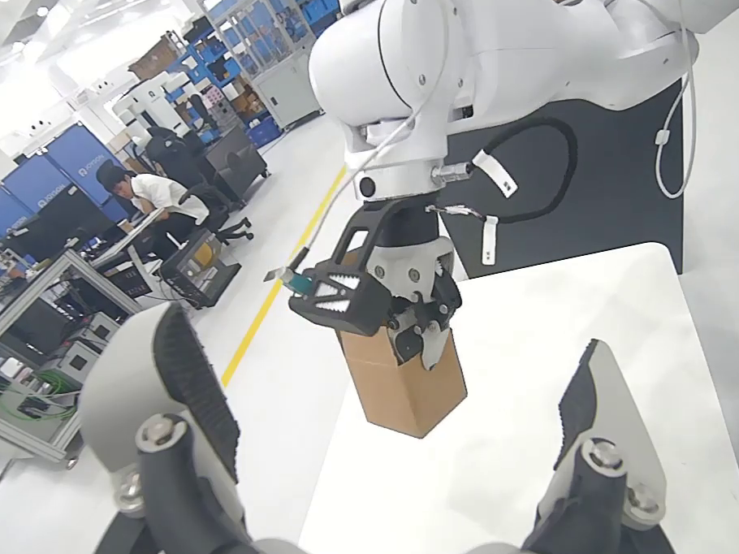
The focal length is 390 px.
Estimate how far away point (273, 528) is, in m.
1.477
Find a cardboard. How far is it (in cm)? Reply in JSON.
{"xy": [408, 399], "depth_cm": 37.2}
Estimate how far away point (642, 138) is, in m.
1.029
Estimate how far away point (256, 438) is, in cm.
184.2
